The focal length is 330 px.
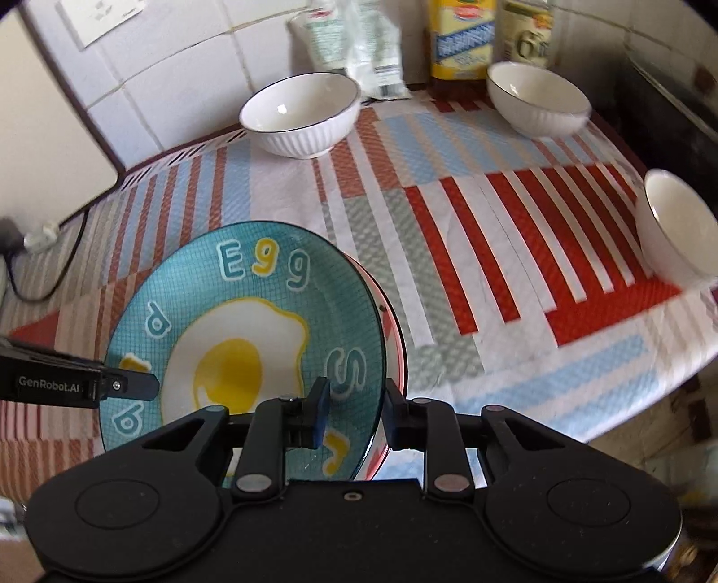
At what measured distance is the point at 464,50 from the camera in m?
0.265

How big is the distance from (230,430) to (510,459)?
7.2cm

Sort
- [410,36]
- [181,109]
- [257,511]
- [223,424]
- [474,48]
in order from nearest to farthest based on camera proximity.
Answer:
[257,511]
[223,424]
[474,48]
[410,36]
[181,109]

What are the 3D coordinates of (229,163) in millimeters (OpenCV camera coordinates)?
(-136, -164, 325)

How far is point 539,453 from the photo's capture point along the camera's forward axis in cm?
6.0

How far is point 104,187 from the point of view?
13.15 inches

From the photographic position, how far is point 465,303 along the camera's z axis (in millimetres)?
224

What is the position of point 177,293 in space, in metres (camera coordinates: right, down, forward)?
(-0.112, -0.011, 0.192)

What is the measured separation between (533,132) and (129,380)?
39.8cm

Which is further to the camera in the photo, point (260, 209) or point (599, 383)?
point (260, 209)

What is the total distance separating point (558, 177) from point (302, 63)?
317 millimetres

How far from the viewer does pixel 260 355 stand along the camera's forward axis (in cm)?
18.2

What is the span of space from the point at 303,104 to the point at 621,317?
1.189 ft

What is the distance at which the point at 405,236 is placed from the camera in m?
0.253

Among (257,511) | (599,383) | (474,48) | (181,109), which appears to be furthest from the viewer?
(181,109)

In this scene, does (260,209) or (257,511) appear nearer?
(257,511)

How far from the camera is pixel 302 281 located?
178 millimetres

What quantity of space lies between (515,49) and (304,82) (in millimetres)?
255

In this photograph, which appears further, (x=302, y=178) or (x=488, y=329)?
(x=302, y=178)

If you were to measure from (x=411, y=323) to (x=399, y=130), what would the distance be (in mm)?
218

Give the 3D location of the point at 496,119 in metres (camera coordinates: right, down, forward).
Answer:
(0.167, -0.220, 0.309)

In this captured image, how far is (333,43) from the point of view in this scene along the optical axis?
0.274 metres

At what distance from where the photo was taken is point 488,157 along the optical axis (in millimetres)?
283
